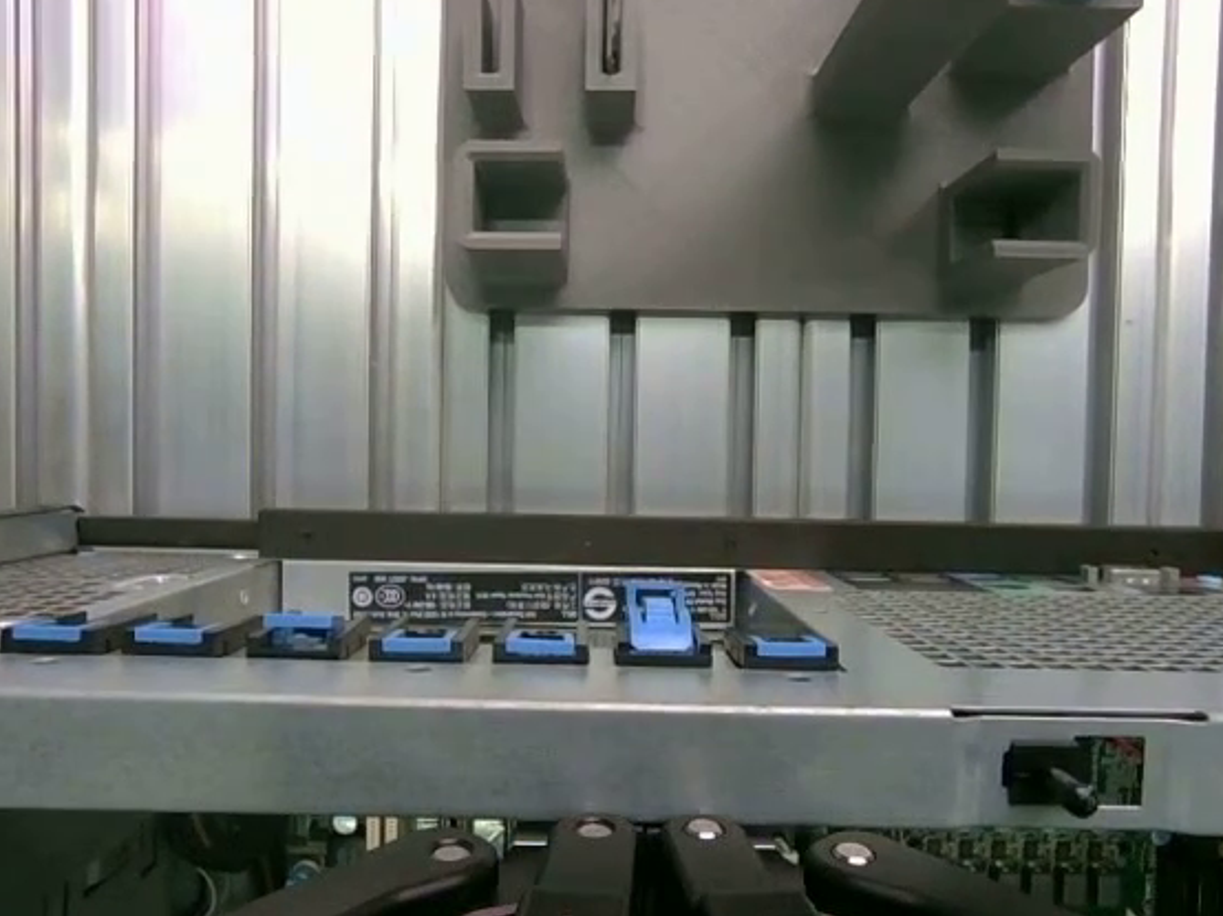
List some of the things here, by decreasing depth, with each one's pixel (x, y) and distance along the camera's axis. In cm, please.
1. blue and black connector: [658, 630]; 14.9 cm
2. blue and black connector: [285, 634]; 14.6 cm
3. blue and black connector: [773, 650]; 14.2 cm
4. blue and black connector: [182, 636]; 14.2 cm

